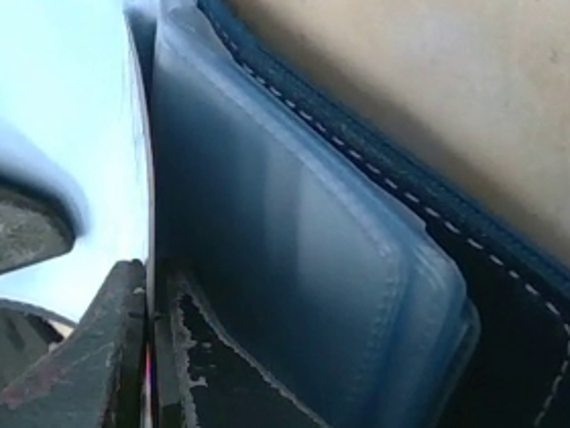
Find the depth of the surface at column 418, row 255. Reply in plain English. Roughly 9.9 cm.
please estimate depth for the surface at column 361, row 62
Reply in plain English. 11.1 cm, roughly.
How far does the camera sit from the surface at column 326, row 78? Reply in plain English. Approximately 11.8 cm.
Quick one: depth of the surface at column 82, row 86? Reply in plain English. I'd say 15.6 cm.
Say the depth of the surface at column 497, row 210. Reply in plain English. 10.1 cm, roughly.
